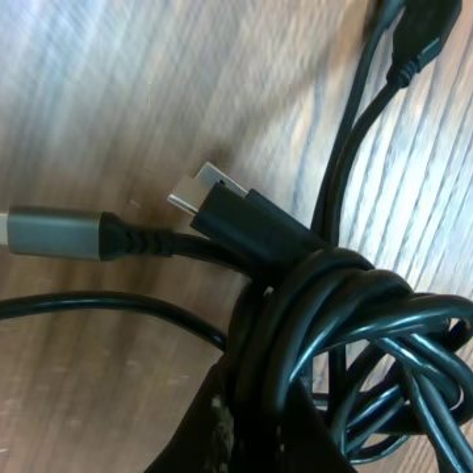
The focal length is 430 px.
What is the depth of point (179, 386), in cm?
17.8
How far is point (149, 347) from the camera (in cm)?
17.0
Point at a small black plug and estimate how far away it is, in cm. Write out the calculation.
Location: (417, 28)
Opposite edges: (396, 28), (441, 49)
Apparent size = sqrt((441 - 396)^2 + (49 - 28)^2) = 50 px
True size ≈ 1.8 cm
Depth = focal length * true size / apparent size = 430 * 1.8 / 50 = 15.5 cm
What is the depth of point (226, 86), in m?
0.15
